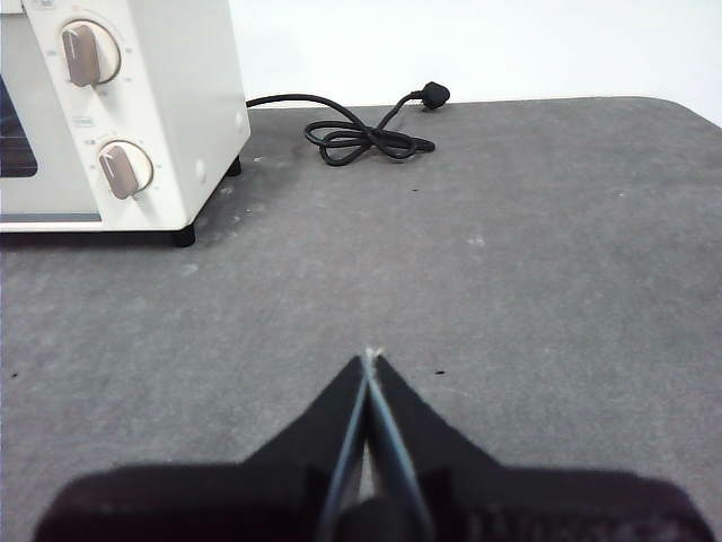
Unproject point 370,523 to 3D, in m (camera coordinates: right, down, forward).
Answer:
(0.000, 0.057, 0.114)

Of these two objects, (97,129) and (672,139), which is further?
(672,139)

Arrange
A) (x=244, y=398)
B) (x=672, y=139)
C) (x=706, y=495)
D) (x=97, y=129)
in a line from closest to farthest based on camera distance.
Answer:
1. (x=706, y=495)
2. (x=244, y=398)
3. (x=97, y=129)
4. (x=672, y=139)

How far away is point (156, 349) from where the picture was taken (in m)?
0.316

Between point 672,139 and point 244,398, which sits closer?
point 244,398

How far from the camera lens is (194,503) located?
0.052 meters

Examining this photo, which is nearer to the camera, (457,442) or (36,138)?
(457,442)

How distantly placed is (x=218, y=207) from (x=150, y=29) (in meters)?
0.179

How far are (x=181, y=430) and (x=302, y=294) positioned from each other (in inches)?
5.02

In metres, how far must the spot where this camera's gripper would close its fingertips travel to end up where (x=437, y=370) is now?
0.169

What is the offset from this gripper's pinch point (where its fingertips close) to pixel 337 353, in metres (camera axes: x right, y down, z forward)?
(-0.019, 0.026, 0.175)

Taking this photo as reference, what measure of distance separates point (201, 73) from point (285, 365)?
0.254 metres

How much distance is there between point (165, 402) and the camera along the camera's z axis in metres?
0.280

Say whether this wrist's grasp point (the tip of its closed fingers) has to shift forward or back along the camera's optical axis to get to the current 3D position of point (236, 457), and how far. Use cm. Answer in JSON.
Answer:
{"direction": "forward", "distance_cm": 11.6}

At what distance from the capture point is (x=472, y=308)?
0.341 metres

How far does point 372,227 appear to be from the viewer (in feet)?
1.439

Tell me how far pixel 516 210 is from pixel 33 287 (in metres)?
0.393

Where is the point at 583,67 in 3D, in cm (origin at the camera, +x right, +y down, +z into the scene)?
(29.4, -27.8, 70.4)

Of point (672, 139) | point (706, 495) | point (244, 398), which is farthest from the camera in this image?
point (672, 139)

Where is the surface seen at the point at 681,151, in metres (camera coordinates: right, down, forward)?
(0.339, -0.128, 0.556)

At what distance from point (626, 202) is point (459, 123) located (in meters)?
0.261

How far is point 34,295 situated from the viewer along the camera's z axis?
36.6 cm

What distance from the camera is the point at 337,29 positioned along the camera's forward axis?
686 mm

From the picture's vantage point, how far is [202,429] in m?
0.264

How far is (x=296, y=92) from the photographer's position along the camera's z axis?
0.737 meters

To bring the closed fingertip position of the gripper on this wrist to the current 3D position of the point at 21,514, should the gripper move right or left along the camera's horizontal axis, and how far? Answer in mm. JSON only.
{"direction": "left", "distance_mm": 156}

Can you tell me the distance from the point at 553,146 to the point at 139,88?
0.440 meters
